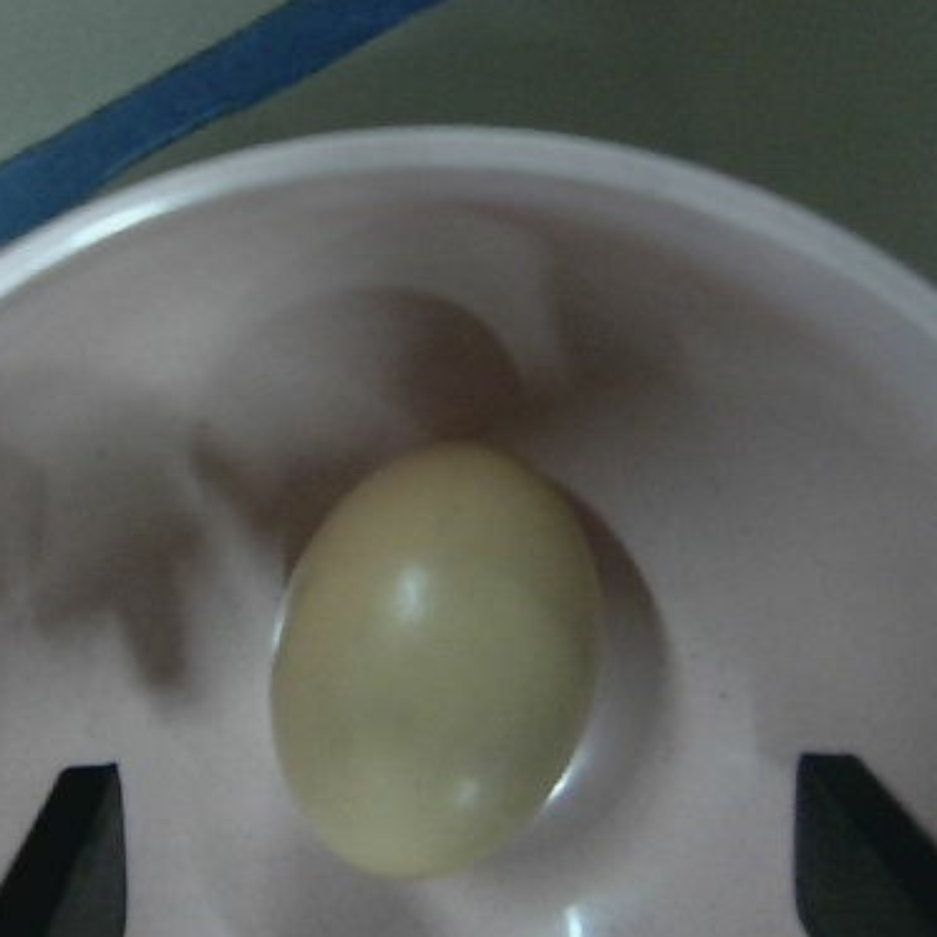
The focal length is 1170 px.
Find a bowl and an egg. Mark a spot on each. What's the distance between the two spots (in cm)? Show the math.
Bowl: pixel (8, 570), depth: about 15.7 cm
Egg: pixel (434, 671), depth: about 14.5 cm
Gap in the image plane: about 5.7 cm
Depth gap = 15.7 - 14.5 = 1.2 cm
Total distance = sqrt(gap in the image plane^2 + depth gap^2) = sqrt(5.7^2 + 1.2^2) = 5.8 cm
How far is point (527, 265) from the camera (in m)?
0.152
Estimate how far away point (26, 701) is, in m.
0.162
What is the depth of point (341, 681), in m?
0.148
